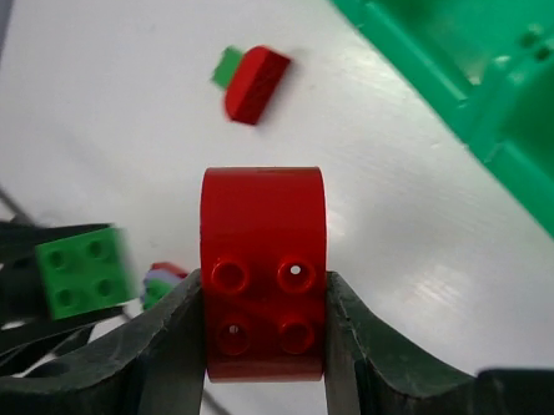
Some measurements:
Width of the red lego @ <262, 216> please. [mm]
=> 31 mm
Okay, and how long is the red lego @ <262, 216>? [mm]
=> 58 mm
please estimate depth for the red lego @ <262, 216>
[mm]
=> 126 mm
